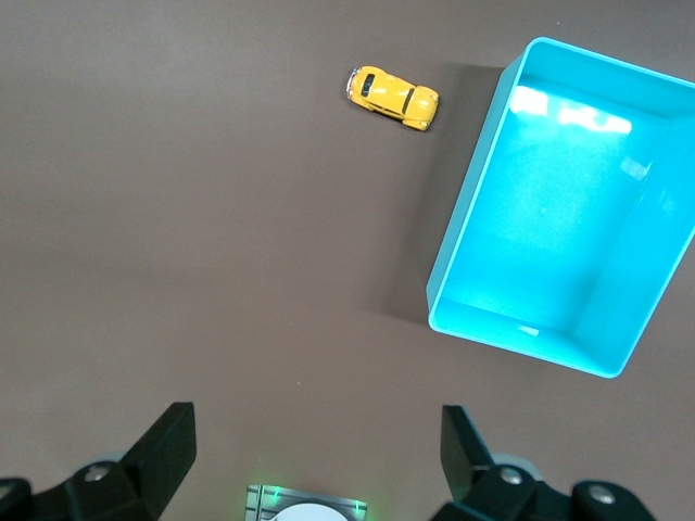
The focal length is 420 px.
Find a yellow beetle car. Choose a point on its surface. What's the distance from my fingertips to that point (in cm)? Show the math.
Where the fingertips would meet: pixel (322, 415), depth ≈ 16.4 cm
Yellow beetle car: pixel (377, 91), depth ≈ 49.5 cm
Forward = object depth - fingertip depth = 49.5 - 16.4 = 33.1 cm
Right of the fingertips ≈ 4.3 cm
Down from the fingertips ≈ -26.1 cm
Straight-line distance = sqrt(forward^2 + right^2 + down^2) = sqrt(33.1^2 + 4.3^2 + (-26.1)^2) = 42.4 cm
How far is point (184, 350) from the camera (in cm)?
61.7
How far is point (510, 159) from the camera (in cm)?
53.3
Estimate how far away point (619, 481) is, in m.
0.654
